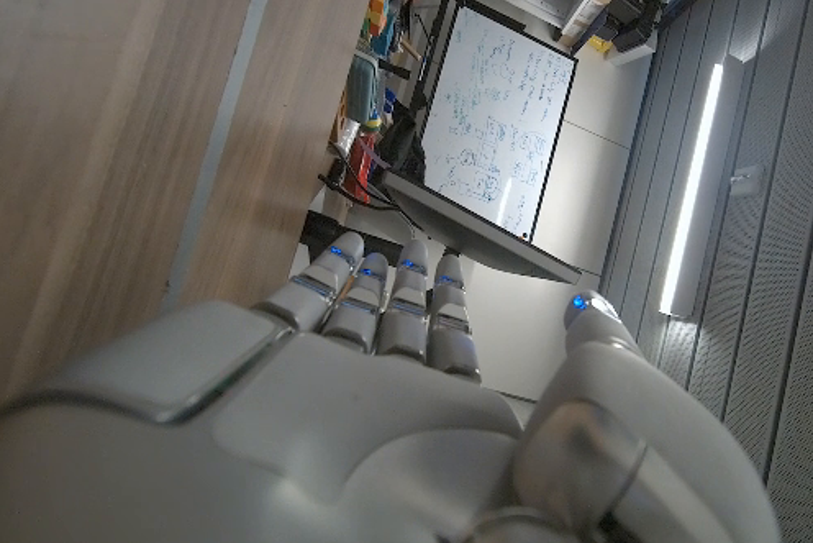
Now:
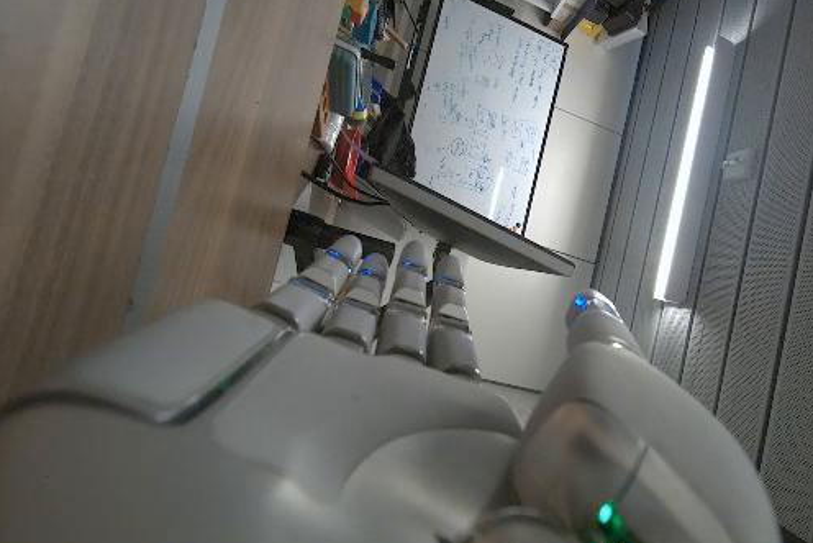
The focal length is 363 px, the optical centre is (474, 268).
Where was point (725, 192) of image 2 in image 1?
[733, 207]
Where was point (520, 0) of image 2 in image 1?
[532, 16]
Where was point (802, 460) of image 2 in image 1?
[809, 480]
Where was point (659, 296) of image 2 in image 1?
[666, 309]
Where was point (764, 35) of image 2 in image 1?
[773, 52]
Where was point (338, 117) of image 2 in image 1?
[354, 124]
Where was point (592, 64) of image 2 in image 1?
[601, 79]
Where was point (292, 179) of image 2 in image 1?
[310, 182]
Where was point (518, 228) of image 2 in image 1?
[525, 238]
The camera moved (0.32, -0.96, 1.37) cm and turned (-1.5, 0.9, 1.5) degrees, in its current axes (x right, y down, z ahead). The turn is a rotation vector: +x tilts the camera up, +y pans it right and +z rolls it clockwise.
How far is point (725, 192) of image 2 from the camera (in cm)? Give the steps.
Same point in image 1: (733, 207)
Lens distortion: small
Corrected for the turn = (733, 207) rotated by (1.5, -0.9, -1.5) degrees = (724, 191)
Parallax in x = 724 - 725 = -1 px, too small to triangulate
Depth by eye ≈ 168.5 cm
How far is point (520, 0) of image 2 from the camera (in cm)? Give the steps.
Same point in image 1: (532, 16)
Lens distortion: small, but non-square pixels can throw off triangulation
Depth by eye ≈ 224.8 cm
